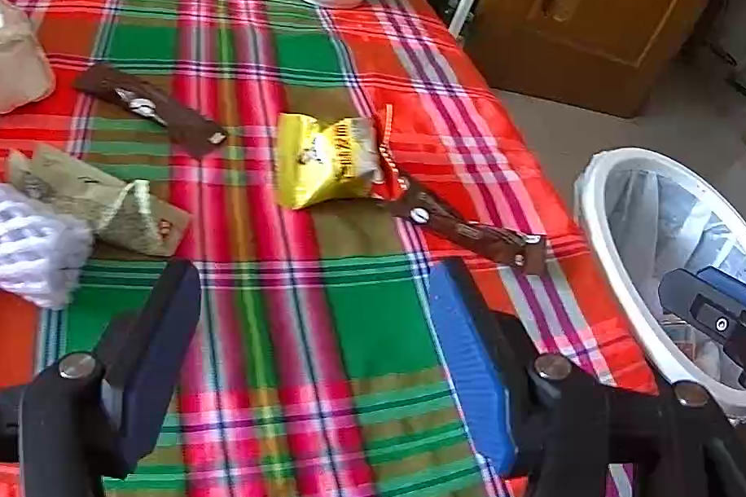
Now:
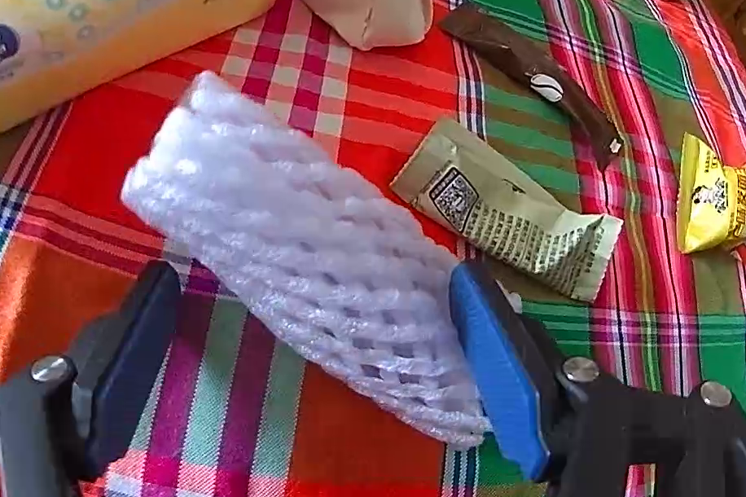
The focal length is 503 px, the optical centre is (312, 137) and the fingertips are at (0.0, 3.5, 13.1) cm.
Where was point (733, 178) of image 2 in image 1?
[329, 131]
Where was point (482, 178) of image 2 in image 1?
[58, 178]
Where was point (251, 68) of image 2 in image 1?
out of view
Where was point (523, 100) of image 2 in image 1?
[129, 122]
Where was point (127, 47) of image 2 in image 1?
out of view
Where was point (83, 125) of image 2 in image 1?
out of view
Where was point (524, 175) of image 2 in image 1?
[102, 172]
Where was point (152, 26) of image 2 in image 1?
out of view
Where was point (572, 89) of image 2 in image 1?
[169, 103]
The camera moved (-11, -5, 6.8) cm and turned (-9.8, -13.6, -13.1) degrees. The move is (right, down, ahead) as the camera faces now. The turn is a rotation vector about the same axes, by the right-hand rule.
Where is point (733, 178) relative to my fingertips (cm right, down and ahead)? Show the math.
Match in image 1: (329, 131)
Lens distortion: too large to triangulate
Depth by eye: about 15.8 cm
Right of the camera: about 18.0 cm
Down from the camera: about 1.8 cm
Offset = (right, down, depth) - fingertips = (18.0, 1.8, 15.8) - (0.0, 3.5, 13.1) = (18.0, -1.7, 2.7) cm
Between the fingers? no
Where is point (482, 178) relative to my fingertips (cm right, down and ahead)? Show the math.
Match in image 1: (58, 178)
Lens distortion: too large to triangulate
Depth by eye: about 14.8 cm
Right of the camera: about 5.2 cm
Down from the camera: about 1.3 cm
Offset = (right, down, depth) - fingertips = (5.2, 1.3, 14.8) - (0.0, 3.5, 13.1) = (5.2, -2.2, 1.7) cm
Between the fingers? no
